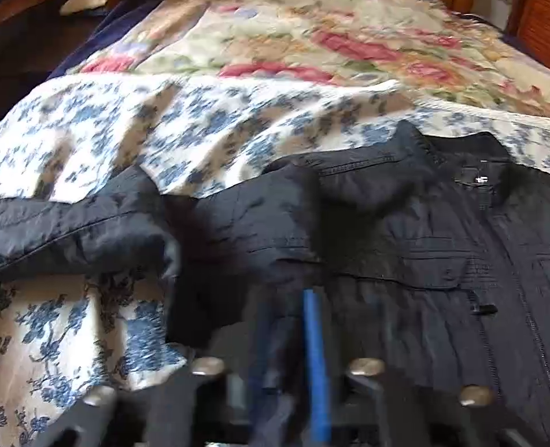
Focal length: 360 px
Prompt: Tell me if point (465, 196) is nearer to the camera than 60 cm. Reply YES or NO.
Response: YES

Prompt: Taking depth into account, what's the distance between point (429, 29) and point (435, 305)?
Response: 113.2 cm

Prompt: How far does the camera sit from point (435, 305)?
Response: 27.0 cm

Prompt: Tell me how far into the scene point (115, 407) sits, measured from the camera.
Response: 6.2 cm

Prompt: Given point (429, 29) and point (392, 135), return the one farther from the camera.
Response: Point (429, 29)

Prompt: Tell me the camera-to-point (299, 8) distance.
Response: 101.3 cm

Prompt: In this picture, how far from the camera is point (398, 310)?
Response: 26.0 cm

